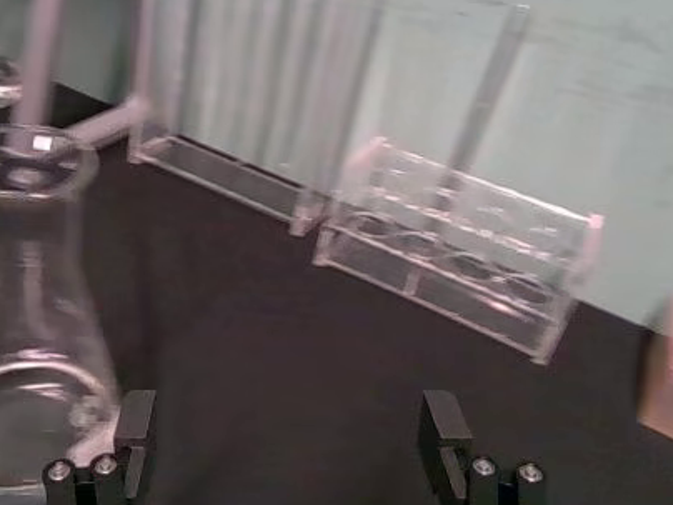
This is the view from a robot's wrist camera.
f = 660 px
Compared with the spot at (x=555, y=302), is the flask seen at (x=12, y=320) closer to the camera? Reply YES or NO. YES.
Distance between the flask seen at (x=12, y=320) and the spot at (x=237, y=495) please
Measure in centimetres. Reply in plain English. Measured in 3D, the distance from the flask seen at (x=12, y=320) to the spot at (x=237, y=495) is 13.4 centimetres.
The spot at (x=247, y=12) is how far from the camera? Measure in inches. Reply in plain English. The estimated depth of the spot at (x=247, y=12) from the camera is 18.7 inches.
